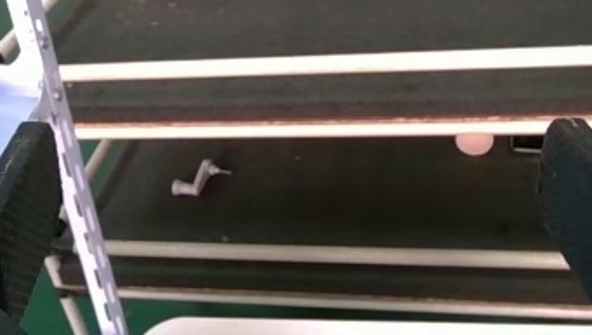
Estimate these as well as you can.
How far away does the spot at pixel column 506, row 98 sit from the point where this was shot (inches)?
44.4 in
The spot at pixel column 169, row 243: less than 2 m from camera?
yes
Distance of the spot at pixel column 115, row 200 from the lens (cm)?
162.9 cm
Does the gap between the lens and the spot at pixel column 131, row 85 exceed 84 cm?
yes
